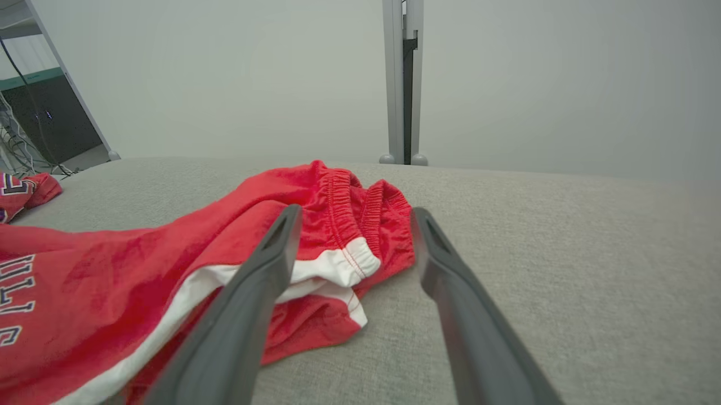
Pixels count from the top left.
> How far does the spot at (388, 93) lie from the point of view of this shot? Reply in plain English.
The depth is 59.7cm.
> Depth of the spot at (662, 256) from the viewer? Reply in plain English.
Its depth is about 19.4cm.
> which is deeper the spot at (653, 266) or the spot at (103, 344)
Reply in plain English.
I'd go with the spot at (653, 266).
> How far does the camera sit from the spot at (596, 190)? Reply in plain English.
I'd estimate 27.8cm.
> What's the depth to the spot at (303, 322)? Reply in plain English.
16.1cm.
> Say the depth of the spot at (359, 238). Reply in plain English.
The camera is 16.9cm from the spot at (359, 238).
